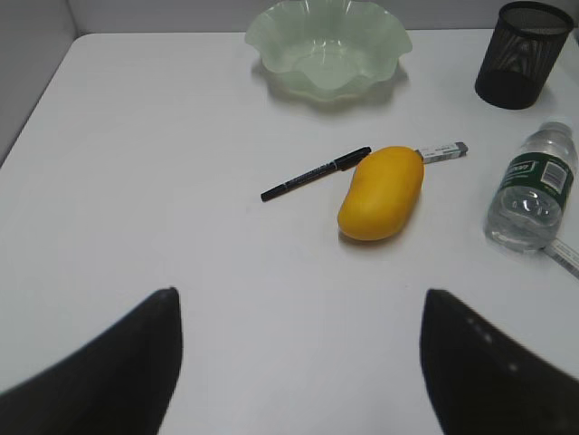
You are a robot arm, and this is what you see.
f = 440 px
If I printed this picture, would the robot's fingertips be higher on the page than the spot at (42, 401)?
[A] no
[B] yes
B
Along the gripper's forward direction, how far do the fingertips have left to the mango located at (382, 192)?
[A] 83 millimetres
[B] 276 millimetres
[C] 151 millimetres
B
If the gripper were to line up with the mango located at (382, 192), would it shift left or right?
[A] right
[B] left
A
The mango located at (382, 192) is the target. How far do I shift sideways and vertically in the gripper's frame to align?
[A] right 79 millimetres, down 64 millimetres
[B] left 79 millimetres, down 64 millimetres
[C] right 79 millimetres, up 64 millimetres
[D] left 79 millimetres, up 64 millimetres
A
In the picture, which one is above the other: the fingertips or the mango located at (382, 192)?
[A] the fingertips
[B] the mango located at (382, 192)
B
